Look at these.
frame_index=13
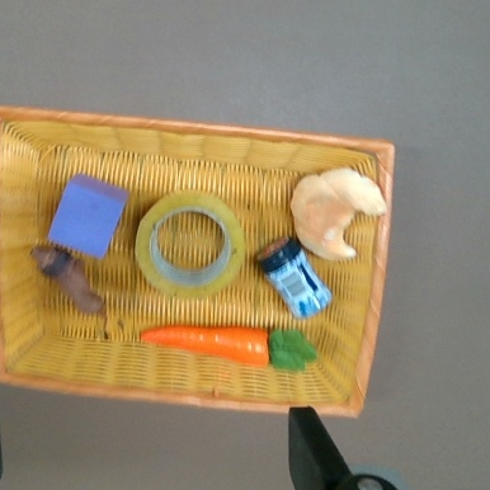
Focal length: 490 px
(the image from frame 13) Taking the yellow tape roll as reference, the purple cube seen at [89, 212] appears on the left side in the photo.
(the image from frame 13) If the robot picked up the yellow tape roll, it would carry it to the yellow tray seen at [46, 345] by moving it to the left in the frame.
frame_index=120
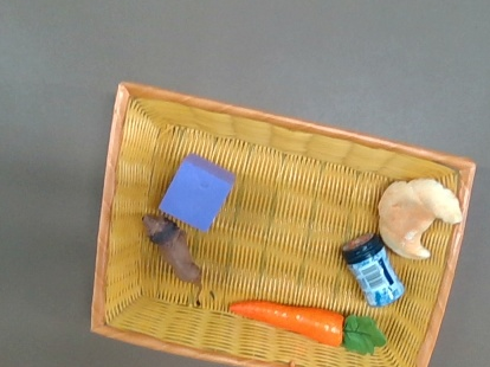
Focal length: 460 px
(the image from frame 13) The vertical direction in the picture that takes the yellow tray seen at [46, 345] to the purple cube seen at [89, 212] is up.
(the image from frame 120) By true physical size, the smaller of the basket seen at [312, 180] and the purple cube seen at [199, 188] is the purple cube.
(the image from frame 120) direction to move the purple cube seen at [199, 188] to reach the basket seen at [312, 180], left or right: right
